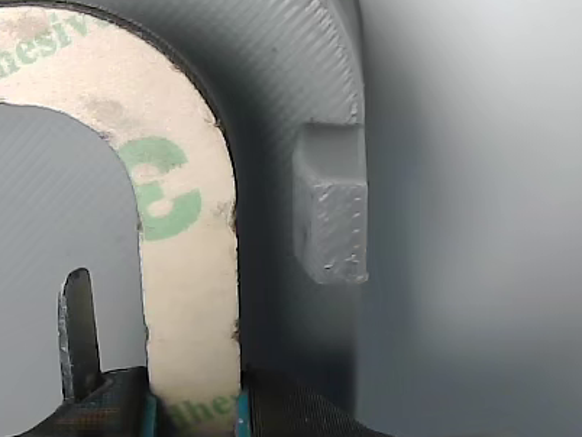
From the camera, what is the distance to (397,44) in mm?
174

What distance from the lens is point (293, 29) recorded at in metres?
0.12

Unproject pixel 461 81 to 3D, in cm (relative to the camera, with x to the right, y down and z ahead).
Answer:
(3.1, -2.4, 17.6)

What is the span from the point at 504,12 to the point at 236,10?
0.225 feet

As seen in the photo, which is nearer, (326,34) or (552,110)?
(326,34)

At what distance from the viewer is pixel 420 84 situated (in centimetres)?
17.7

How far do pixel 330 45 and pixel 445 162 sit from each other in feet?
0.22

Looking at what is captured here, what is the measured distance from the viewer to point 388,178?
18.4 cm

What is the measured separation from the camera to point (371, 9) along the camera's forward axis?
172 millimetres

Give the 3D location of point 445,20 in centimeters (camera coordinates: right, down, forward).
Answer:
(2.7, -3.5, 17.2)

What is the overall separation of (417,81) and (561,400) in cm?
7.6

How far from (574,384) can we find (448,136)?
0.202 ft

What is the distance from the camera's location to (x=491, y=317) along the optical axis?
0.19 meters

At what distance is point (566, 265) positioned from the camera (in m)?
0.19

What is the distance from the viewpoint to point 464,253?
189mm

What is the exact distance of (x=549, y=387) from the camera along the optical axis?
7.86 inches

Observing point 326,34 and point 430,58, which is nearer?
point 326,34

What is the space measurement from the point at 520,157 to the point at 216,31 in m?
0.08

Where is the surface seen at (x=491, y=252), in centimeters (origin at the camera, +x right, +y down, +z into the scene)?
(3.8, 0.7, 18.9)
